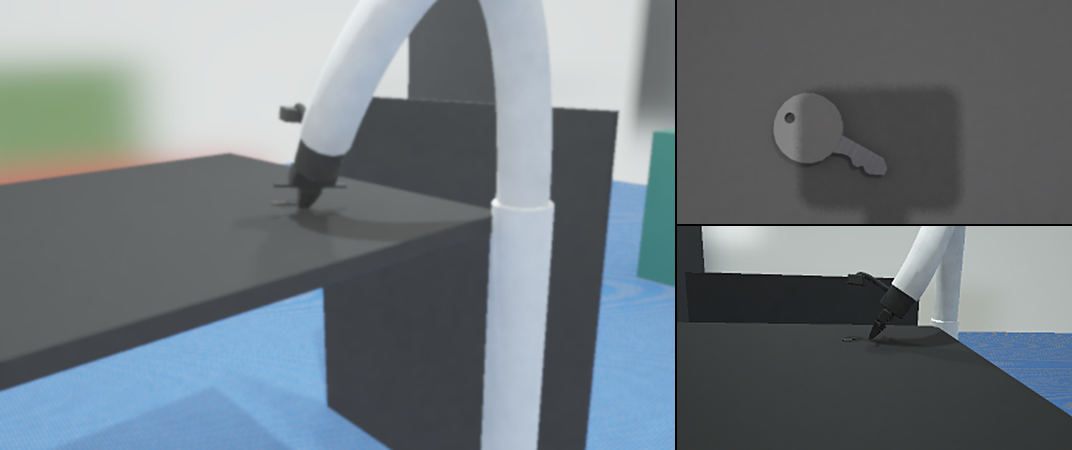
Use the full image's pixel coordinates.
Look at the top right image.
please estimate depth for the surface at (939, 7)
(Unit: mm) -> 140 mm
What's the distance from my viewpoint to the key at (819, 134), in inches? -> 5.2 in
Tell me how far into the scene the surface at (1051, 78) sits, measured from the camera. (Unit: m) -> 0.134 m
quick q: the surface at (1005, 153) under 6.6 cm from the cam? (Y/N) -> N
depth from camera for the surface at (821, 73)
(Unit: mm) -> 139 mm
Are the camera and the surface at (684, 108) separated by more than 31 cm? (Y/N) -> N
